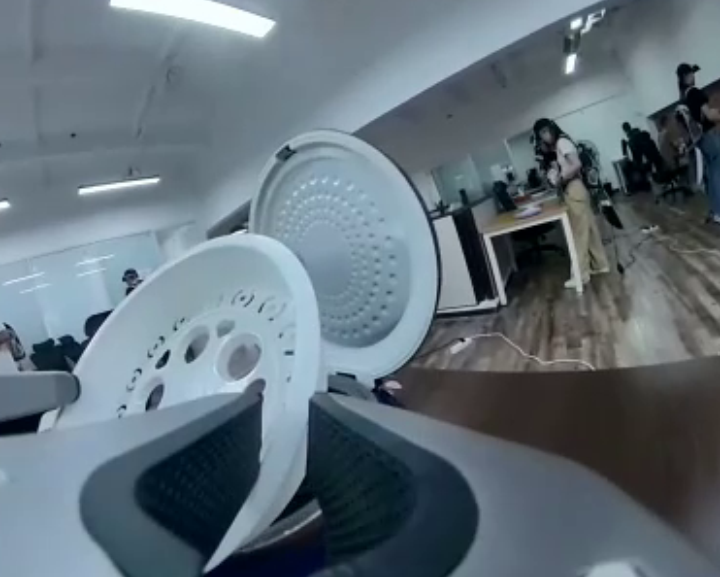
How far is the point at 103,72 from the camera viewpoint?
1.873 m

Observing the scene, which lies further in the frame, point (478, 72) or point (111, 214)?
point (111, 214)

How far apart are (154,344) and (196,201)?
20.913 feet

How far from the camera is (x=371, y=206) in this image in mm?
269

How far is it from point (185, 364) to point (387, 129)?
349.1 cm

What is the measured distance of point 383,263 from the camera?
0.280 meters

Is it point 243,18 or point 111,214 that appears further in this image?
point 111,214

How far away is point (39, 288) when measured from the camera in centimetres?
293.2

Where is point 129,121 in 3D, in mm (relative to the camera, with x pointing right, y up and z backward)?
(-3141, 2321, -2849)

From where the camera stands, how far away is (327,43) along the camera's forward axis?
109.54 inches

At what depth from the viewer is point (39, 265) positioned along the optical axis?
2.935 m

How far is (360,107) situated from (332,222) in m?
3.494

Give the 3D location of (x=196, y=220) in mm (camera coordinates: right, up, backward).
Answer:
(-3345, 1381, -5317)

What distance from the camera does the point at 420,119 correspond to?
113.46 inches

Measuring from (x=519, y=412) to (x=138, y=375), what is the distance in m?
0.621

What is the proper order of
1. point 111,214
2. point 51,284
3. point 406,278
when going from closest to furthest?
point 406,278 → point 51,284 → point 111,214

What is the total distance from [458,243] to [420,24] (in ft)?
7.687

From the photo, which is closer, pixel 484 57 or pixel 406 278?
pixel 406 278

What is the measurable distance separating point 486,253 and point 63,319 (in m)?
6.018

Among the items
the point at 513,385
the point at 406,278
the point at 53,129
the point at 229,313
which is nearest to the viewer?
the point at 229,313

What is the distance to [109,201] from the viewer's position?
3.844 metres

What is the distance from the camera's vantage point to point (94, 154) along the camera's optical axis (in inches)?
115.13

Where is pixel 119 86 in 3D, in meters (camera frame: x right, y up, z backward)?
(-2.721, 2.362, -2.182)
